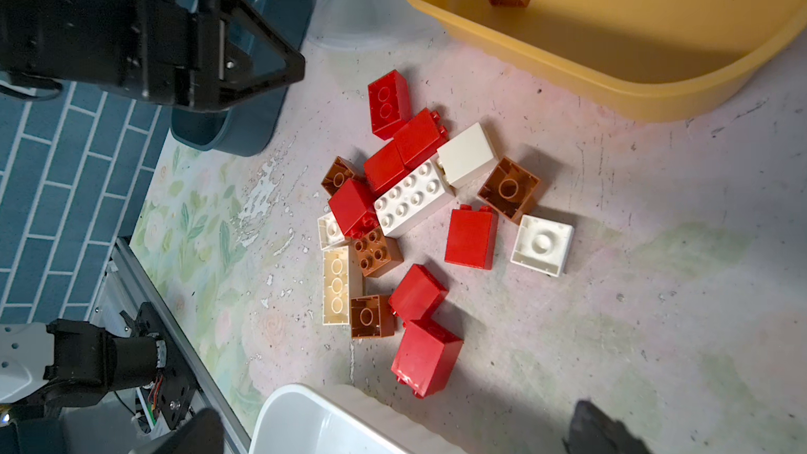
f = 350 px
**Question:** How far in front of the end effector tip, along its axis, is the brown lego at (x=509, y=187)?
A) 12 centimeters
B) 17 centimeters
C) 8 centimeters
**Answer:** B

**Question:** What is the remaining forward travel for the fingers to reach the red lego at (x=474, y=224)?
A) 17 centimeters
B) 31 centimeters
**Answer:** A

**Question:** On which side, left or right, of the fingers is the red lego at (x=474, y=224)?
A) right
B) left
**Answer:** A

